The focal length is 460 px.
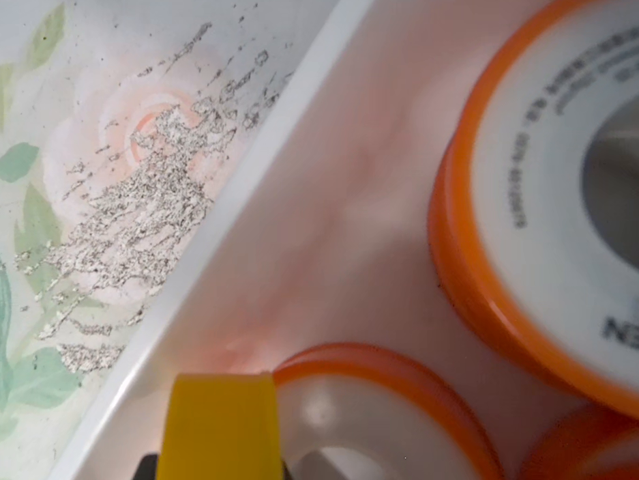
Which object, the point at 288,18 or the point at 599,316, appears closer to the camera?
the point at 599,316

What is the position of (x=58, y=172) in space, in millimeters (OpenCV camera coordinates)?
(-110, -26, 173)

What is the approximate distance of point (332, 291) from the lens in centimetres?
14.8

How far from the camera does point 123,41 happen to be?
0.171 meters

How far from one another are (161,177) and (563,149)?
0.123 m

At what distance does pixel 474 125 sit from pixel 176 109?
11.1cm

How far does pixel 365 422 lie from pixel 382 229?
0.177 ft

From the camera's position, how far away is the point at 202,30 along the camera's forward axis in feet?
0.539

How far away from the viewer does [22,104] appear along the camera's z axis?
180mm

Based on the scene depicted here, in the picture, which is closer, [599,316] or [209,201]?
[599,316]

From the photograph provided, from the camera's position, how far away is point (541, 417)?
13.6 centimetres

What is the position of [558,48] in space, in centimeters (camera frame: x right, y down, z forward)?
(3.9, -3.1, 9.1)

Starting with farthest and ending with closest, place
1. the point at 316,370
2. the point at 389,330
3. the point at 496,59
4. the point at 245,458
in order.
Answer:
1. the point at 389,330
2. the point at 316,370
3. the point at 496,59
4. the point at 245,458

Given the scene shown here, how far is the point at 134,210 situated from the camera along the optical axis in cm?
16.5

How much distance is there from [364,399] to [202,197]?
3.28 inches

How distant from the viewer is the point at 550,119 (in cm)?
9.1

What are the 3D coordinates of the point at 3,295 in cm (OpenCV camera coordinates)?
(-13.7, 2.4, 17.5)

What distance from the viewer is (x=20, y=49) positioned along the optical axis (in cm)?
18.2

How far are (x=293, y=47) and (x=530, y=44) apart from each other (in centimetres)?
8.5

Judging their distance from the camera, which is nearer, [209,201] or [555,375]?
[555,375]

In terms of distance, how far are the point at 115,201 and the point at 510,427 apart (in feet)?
0.462

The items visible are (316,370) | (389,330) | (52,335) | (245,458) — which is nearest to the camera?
(245,458)

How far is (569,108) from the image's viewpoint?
0.091 metres
